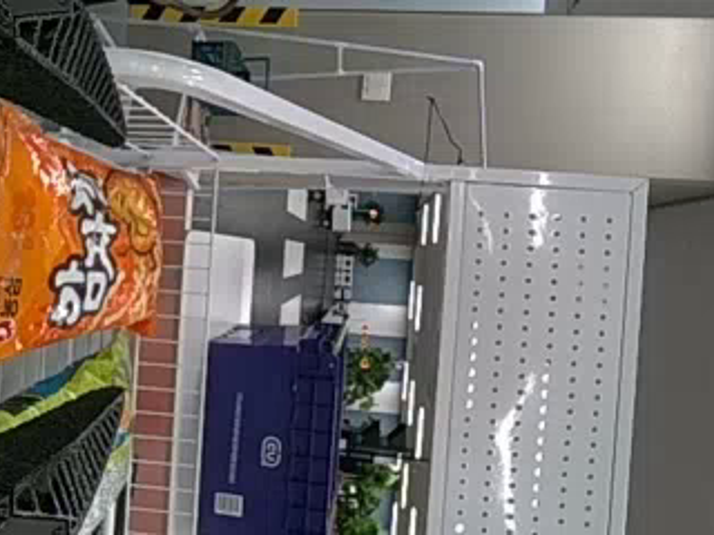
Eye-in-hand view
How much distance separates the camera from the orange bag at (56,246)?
30.7 cm.
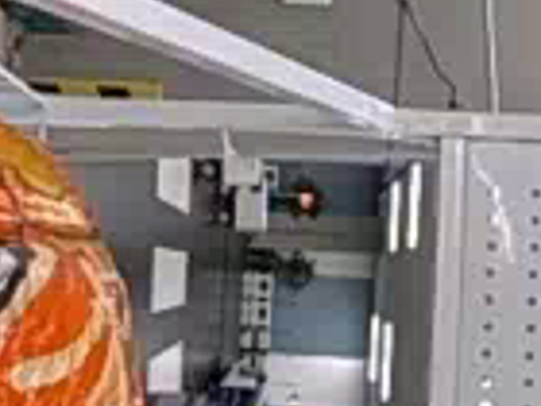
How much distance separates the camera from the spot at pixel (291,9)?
216.4 cm.
